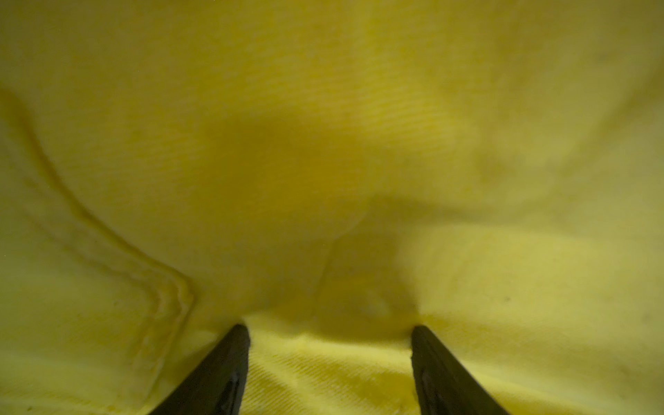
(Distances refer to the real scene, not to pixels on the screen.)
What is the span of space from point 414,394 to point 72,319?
0.137 m

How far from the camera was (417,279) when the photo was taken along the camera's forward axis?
0.289ft

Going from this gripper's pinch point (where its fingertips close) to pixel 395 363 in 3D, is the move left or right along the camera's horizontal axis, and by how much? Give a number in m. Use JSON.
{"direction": "right", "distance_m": 0.028}

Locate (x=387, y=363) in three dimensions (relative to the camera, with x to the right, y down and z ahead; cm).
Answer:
(2.4, 6.2, 9.9)

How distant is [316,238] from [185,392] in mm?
53

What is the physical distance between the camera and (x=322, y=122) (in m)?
0.069

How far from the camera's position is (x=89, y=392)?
9.1 centimetres

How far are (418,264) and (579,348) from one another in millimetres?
79

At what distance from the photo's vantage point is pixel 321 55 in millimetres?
63

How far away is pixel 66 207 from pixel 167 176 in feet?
0.106

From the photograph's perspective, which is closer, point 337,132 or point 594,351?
point 337,132

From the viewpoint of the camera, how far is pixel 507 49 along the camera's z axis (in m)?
0.064

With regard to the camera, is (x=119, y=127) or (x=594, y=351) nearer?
(x=119, y=127)

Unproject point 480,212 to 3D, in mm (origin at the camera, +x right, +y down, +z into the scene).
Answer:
(51, 2, 79)

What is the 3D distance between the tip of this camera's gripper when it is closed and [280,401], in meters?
0.033

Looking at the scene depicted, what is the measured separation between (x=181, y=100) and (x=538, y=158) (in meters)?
0.108

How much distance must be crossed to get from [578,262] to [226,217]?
12.6 centimetres

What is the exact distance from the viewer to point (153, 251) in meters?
0.079

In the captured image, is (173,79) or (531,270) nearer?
(173,79)

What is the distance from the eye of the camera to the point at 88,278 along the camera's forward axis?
8.0cm

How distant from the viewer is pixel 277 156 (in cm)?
7.1

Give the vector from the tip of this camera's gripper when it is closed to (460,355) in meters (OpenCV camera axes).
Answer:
(0.055, 0.007, 0.003)

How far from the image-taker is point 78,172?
0.228 ft

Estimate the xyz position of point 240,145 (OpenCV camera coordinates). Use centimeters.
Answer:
(-2.7, -1.7, 7.0)

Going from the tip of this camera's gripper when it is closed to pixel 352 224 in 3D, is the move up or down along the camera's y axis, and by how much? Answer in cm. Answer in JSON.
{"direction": "up", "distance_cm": 4.5}
